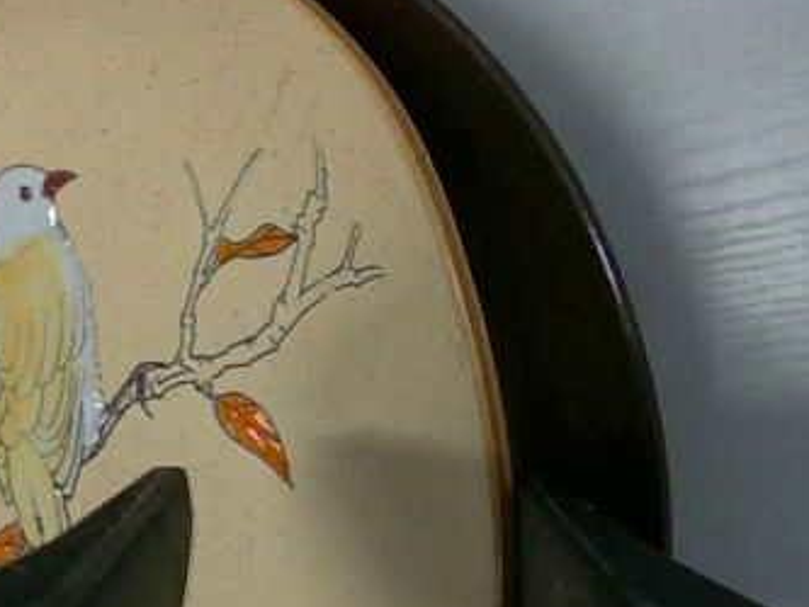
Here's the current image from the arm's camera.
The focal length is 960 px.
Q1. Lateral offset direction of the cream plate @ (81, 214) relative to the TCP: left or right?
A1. left

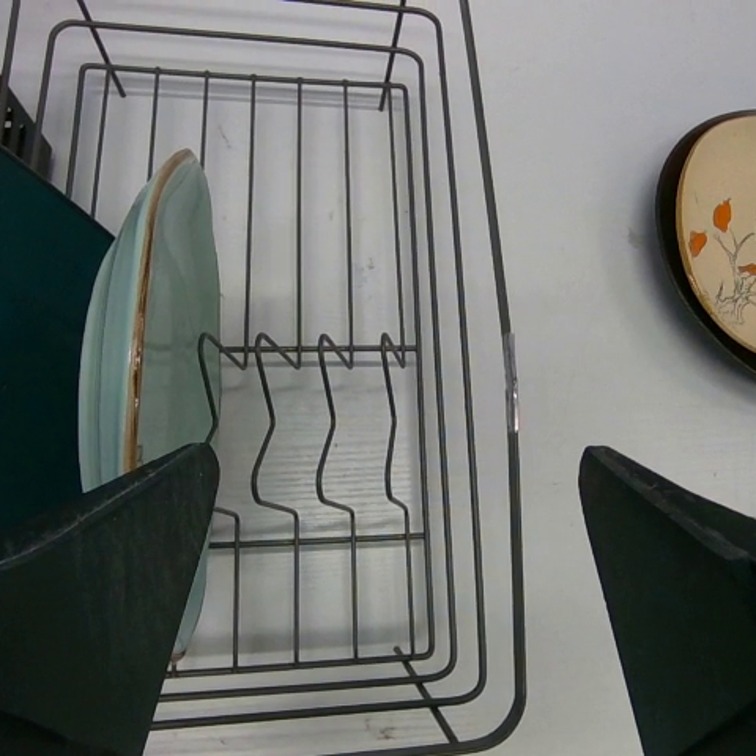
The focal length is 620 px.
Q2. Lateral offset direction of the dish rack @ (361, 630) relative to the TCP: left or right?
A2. left

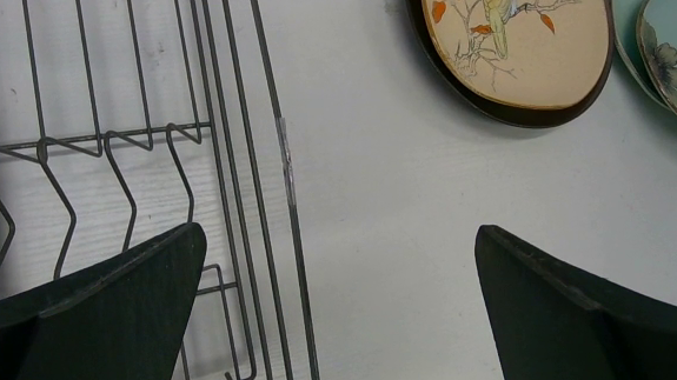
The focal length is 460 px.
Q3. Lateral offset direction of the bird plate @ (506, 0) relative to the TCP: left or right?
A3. right

